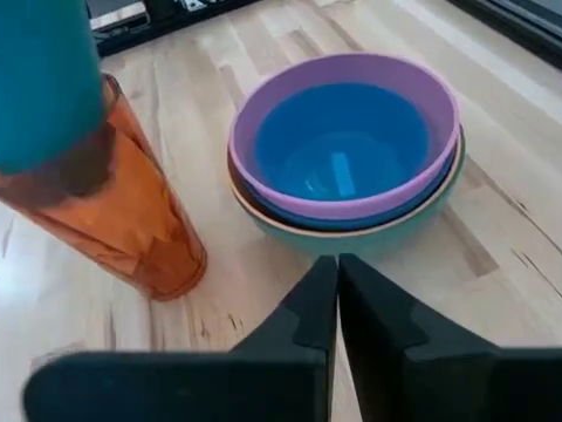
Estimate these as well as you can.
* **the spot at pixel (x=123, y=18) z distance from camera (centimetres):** 65.7
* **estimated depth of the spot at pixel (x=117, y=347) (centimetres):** 29.2
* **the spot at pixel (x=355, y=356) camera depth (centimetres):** 8.2
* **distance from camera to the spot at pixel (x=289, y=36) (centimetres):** 52.9
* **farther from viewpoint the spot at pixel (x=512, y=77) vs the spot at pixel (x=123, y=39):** spot at pixel (x=123, y=39)
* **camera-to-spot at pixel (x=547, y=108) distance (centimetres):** 33.4
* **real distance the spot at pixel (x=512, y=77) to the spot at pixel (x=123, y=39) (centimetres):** 55.7
